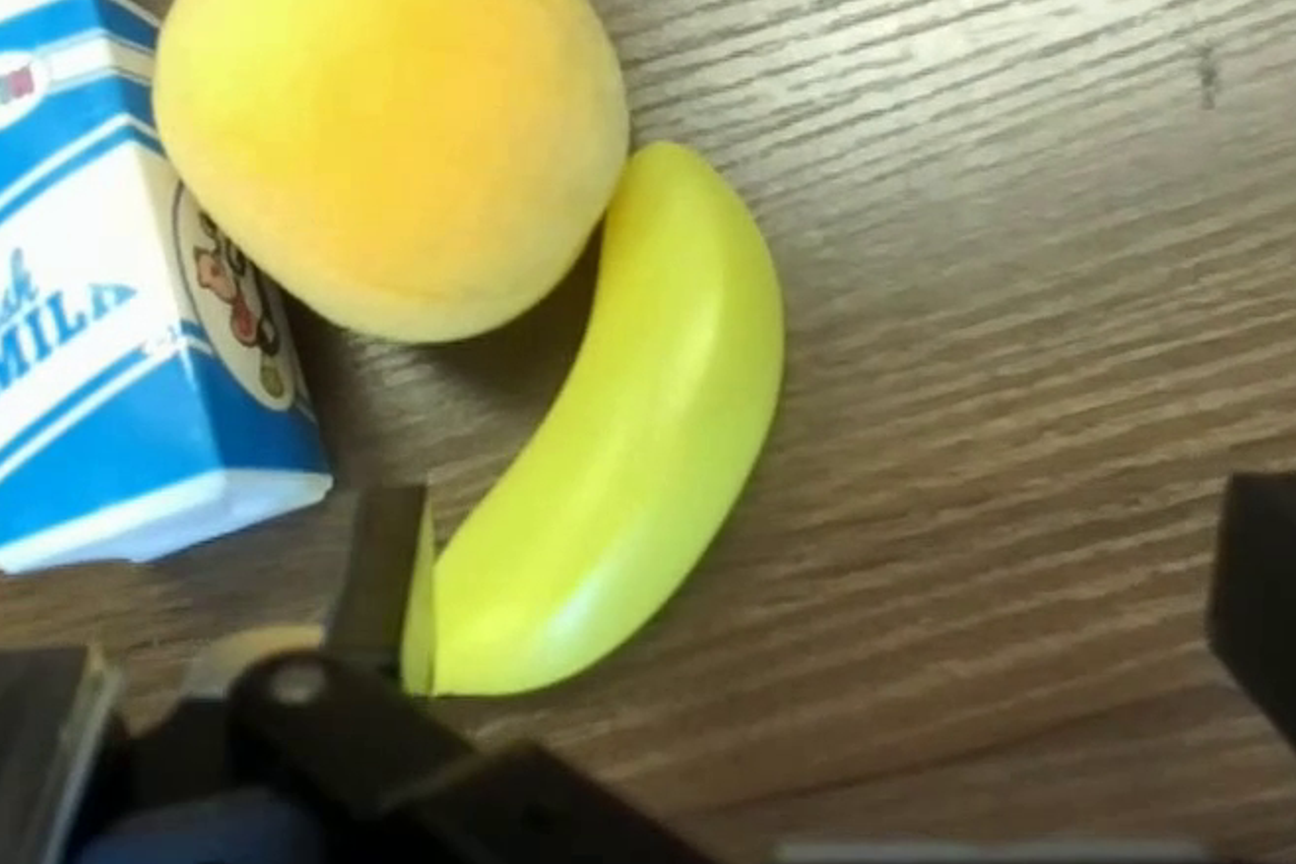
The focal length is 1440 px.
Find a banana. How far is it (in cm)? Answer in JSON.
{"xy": [660, 430], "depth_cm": 20.6}
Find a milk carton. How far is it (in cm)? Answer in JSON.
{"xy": [87, 290], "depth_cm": 20.3}
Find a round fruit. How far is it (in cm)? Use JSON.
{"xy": [392, 93], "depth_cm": 18.0}
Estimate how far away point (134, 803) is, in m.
0.111
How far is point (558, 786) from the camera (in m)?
0.094
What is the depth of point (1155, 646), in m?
0.212
